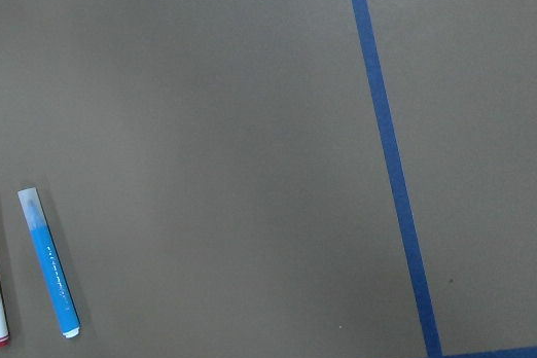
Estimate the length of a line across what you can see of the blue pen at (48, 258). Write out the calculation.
True size ≈ 13.2 cm
Endpoints: (26, 190), (73, 336)
Apparent size = √((73 − 26)² + (336 − 190)²) = 153 px
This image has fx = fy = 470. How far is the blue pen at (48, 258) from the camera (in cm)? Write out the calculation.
Depth = focal length × true size ÷ apparent size = 470 × 13.2 ÷ 153 = 40.5 cm
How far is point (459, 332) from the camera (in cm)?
33.4
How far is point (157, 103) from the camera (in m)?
0.39
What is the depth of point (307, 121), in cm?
35.7
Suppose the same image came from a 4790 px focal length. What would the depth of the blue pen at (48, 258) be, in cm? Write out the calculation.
Depth = focal length × true size ÷ apparent size = 4790 × 13.2 ÷ 153 = 413.3 cm
